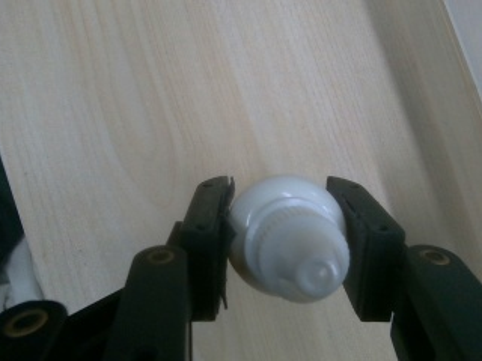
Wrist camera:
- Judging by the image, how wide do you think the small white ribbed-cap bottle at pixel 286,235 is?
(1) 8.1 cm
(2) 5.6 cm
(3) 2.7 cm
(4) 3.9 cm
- (3) 2.7 cm
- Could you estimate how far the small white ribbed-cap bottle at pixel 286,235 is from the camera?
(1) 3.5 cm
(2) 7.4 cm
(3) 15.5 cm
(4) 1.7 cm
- (2) 7.4 cm
